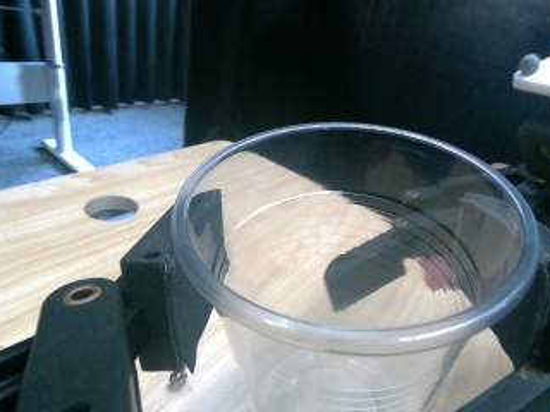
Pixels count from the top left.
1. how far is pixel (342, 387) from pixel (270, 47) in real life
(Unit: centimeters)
approx. 141.1 cm
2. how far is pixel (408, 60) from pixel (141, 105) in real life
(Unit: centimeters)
approx. 184.5 cm
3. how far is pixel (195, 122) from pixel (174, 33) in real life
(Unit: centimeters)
approx. 109.2 cm
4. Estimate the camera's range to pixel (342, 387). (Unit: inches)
approx. 2.7 in
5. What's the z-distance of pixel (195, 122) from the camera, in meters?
approx. 1.583 m
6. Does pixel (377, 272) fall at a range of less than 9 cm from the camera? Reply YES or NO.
NO
